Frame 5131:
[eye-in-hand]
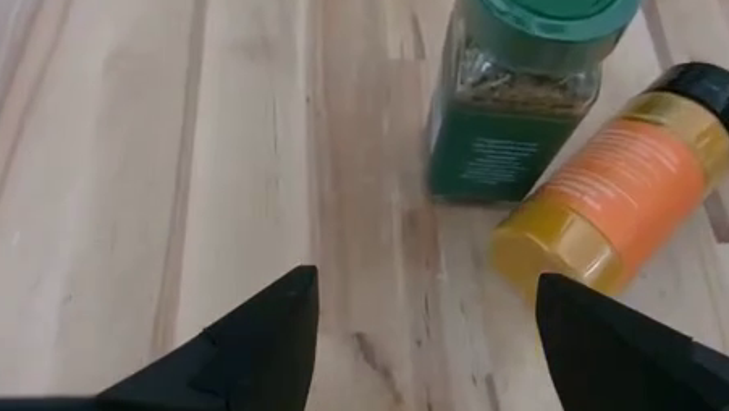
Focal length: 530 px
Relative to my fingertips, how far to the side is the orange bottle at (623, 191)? The sideways correction needed to align the end effector with the orange bottle at (623, 191) is 3 inches to the right.
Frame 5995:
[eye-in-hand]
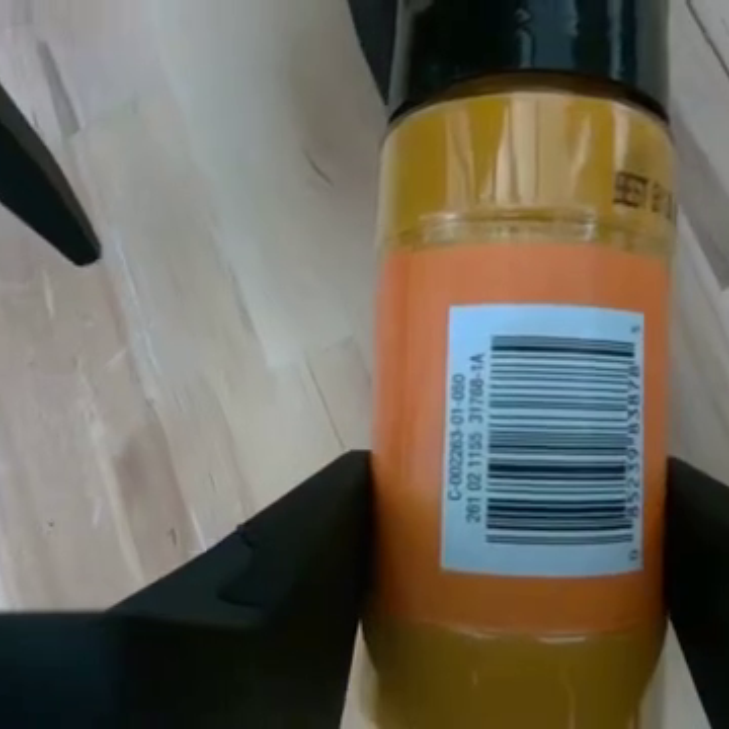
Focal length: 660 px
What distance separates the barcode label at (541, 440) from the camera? The barcode label at (541, 440) is at a depth of 3 inches.
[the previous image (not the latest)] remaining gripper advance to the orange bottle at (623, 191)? Moving straight along its axis, the tool tip reaches the level of the orange bottle at (623, 191) after 3 inches.
